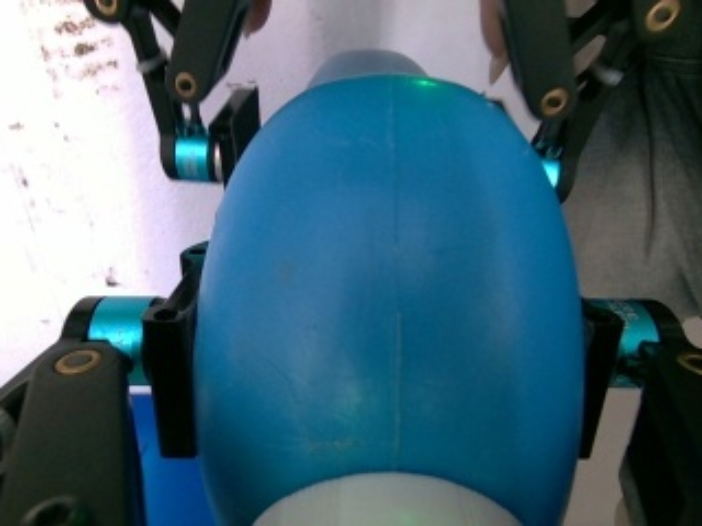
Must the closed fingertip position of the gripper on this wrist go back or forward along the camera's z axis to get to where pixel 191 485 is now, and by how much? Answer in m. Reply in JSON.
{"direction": "forward", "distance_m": 0.140}

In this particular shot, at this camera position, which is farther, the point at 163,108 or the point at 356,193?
the point at 163,108

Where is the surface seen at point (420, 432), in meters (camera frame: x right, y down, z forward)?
(0.009, 0.022, 0.062)

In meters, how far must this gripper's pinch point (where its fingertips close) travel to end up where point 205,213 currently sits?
0.19

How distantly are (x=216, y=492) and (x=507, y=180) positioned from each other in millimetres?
63

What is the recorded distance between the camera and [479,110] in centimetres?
7.6

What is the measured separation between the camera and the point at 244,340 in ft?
0.22

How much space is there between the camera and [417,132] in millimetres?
71

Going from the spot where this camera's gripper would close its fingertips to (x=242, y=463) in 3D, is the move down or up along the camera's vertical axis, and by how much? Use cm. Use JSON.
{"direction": "down", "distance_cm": 2.0}

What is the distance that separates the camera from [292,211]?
0.07 meters

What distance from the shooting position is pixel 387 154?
0.07 meters

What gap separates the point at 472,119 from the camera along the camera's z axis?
7.4 cm

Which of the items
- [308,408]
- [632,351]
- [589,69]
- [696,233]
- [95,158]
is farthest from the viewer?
[696,233]

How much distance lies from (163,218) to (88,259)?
0.189 ft

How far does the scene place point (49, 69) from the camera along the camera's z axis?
9.51 inches

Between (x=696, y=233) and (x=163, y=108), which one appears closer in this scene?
(x=163, y=108)

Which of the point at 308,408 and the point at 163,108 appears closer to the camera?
the point at 308,408

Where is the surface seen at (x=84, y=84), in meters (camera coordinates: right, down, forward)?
(-0.143, -0.096, 0.245)

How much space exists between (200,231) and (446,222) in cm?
23.7

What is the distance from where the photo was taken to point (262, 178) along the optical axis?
2.83 inches

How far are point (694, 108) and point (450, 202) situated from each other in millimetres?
392

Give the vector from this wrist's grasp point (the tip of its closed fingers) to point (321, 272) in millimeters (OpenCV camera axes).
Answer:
(-6, -6, -49)

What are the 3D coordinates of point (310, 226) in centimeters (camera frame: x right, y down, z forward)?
(-0.6, -0.5, 6.7)

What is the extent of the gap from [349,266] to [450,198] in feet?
0.06

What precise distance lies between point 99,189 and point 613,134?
0.39m

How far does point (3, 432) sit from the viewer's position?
0.214ft

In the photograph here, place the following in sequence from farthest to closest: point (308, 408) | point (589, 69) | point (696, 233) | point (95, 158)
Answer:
point (696, 233) → point (95, 158) → point (589, 69) → point (308, 408)
